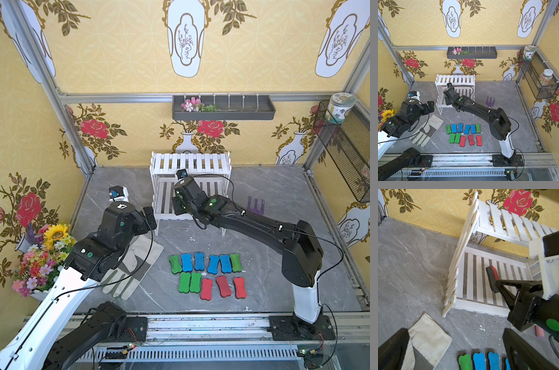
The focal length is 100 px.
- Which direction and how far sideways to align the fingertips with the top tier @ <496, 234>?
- From here, 8.3 centimetres to the right.
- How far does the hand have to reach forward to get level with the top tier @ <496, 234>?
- It's 14.8 centimetres.
